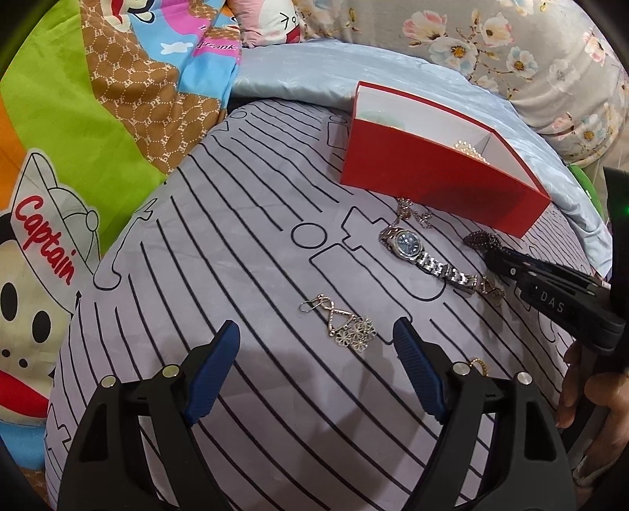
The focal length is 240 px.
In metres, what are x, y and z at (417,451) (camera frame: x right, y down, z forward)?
(0.060, 0.113, 0.096)

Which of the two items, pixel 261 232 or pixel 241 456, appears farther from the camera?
pixel 261 232

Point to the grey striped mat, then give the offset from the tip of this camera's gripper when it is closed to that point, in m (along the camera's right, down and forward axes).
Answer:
(236, 244), offset (-0.053, -0.042, 0.029)

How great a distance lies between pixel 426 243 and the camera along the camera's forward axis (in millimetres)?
184

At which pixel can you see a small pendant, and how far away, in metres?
(490,287), 0.165 metres

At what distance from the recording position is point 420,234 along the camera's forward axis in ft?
0.621

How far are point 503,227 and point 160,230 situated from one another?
1.070 ft

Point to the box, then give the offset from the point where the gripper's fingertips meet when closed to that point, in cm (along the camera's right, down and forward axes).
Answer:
(440,185), offset (11.3, -9.7, 5.9)

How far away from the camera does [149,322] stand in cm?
11.8

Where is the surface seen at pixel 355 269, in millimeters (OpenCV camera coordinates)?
(27, 10, 161)

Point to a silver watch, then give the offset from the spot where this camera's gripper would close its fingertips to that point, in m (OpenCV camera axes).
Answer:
[425, 256], offset (0.086, -0.034, 0.043)

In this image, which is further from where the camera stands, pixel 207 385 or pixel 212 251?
pixel 212 251

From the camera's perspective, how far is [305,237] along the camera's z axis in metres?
0.171

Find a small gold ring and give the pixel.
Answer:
(479, 362)

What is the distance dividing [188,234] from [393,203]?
0.569ft

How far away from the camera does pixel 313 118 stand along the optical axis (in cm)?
29.1

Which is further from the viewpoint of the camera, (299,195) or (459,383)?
(299,195)

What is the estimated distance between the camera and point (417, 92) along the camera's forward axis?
387 millimetres

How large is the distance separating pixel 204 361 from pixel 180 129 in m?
0.336

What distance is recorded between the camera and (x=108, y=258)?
5.43 inches

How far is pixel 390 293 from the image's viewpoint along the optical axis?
155mm

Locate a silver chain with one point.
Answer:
(404, 212)

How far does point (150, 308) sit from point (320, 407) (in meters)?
0.116
